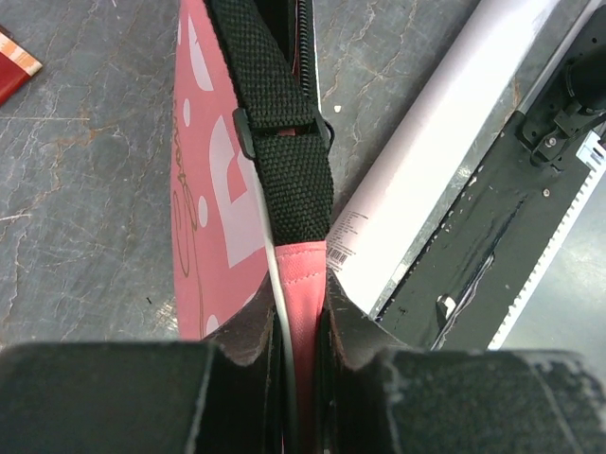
Seen from the camera, which is farther off, the point at (190, 392) or the point at (149, 228)?
the point at (149, 228)

What is the depth value of the point at (264, 390)? Answer in m.
0.066m

For my depth test, please say which of the point at (261, 344) and the point at (523, 67) is the farther object.
the point at (523, 67)

From this vantage point, how far off is the point at (484, 162)? Answer in m.
0.387m

The point at (139, 301) is how far from the camera? Answer in m.
0.307m

How far do you reckon the point at (190, 392) is from the point at (139, 301)? Answer in m.
0.304m

